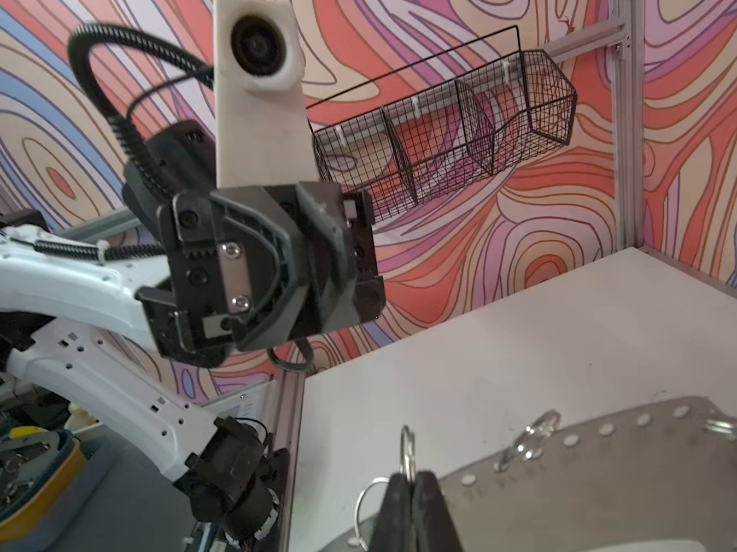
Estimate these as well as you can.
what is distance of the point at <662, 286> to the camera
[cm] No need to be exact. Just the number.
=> 58
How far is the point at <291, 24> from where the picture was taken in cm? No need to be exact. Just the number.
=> 16
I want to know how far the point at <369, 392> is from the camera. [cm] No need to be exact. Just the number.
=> 63
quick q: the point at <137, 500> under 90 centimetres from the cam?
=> yes
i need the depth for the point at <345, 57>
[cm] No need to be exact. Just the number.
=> 58
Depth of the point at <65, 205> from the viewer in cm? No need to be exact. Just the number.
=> 64
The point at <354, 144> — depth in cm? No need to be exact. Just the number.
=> 61
